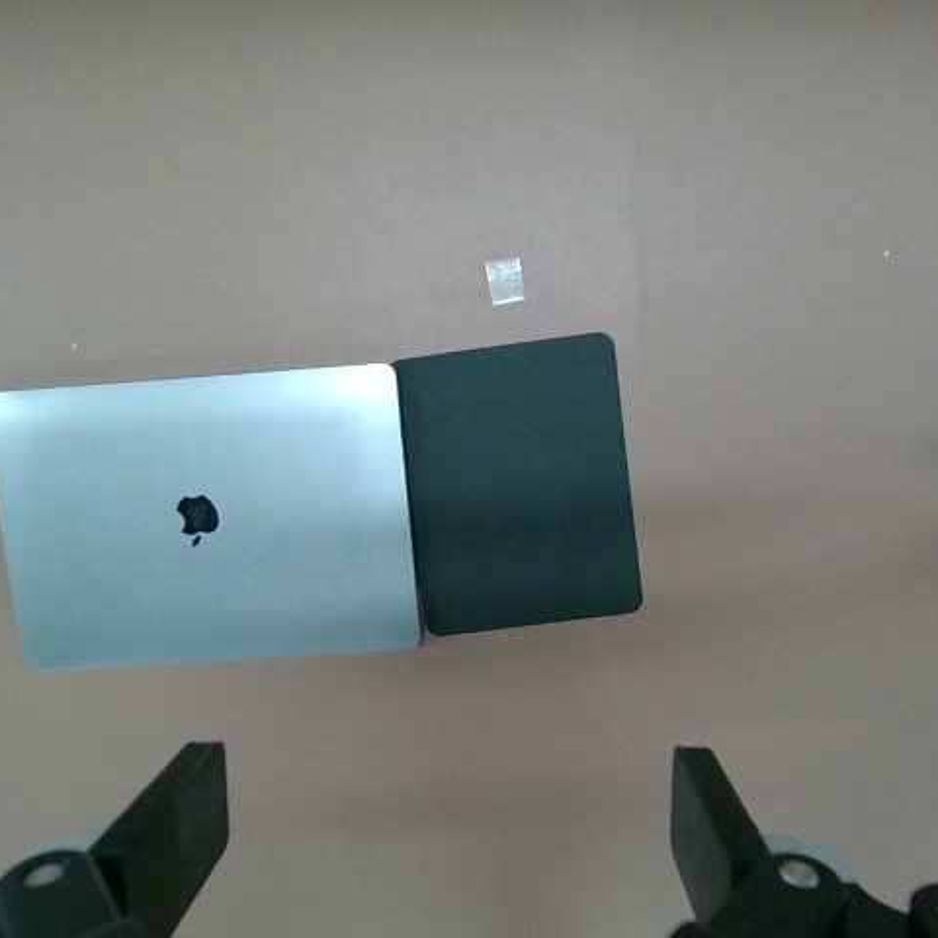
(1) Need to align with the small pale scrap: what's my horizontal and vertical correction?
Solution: 1.3 cm to the right; 17.2 cm up
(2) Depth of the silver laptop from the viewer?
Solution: roughly 54.2 cm
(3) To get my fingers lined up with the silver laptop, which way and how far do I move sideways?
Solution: 21.2 cm to the left
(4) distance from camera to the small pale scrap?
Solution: roughly 52.8 cm
